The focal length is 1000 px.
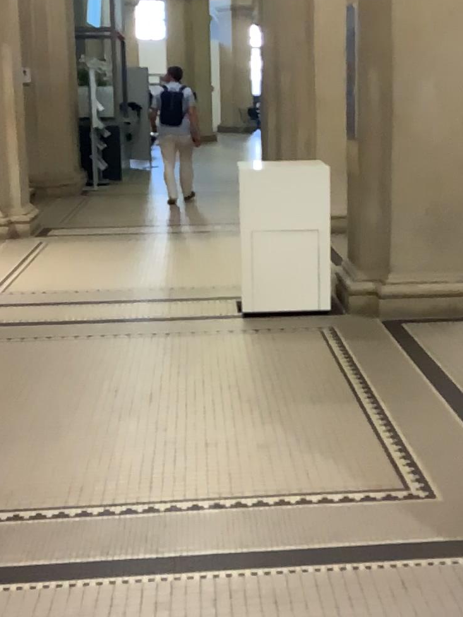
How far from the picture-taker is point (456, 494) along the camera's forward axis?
3739 millimetres

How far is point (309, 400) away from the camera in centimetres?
482

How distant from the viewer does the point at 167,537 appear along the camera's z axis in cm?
348

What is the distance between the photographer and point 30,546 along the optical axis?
3.45 meters

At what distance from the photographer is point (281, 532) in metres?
3.48

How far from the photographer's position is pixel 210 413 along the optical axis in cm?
468

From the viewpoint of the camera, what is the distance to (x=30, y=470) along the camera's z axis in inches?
161

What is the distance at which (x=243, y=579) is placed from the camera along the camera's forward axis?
10.4 feet

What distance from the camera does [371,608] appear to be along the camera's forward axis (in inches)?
117
